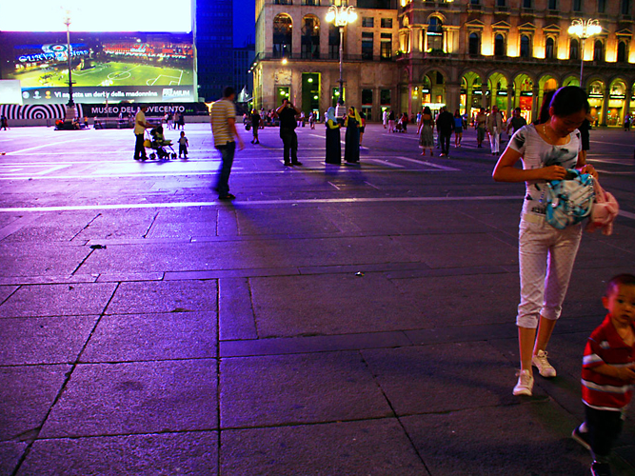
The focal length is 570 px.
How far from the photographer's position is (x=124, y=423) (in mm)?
2944

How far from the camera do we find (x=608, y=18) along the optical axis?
73.1 meters

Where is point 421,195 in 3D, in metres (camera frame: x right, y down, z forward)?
(1.93, -0.79, 10.49)

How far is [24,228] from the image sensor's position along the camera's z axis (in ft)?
25.3

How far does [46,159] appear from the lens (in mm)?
18477

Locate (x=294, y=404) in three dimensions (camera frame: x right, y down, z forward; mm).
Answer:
(-127, 922, 3137)

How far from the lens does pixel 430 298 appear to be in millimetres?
4895

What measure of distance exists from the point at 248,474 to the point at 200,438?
39 cm

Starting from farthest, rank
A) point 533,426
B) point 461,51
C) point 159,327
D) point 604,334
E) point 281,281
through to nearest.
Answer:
point 461,51, point 281,281, point 159,327, point 533,426, point 604,334

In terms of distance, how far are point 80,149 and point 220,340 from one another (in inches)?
827

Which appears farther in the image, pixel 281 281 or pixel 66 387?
pixel 281 281

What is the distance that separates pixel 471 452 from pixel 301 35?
7793cm

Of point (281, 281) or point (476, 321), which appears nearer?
point (476, 321)

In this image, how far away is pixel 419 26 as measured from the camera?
69.6m

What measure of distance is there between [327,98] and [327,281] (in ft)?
239

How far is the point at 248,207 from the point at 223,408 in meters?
6.44

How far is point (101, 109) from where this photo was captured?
56.3 m

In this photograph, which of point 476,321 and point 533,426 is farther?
point 476,321

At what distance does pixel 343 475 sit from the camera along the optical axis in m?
2.54

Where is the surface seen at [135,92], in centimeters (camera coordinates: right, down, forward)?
(-1991, -1590, 6189)

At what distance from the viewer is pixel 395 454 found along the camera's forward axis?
2.69 meters

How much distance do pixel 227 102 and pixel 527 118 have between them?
70210 millimetres

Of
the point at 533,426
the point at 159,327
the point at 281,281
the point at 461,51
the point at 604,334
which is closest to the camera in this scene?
the point at 604,334
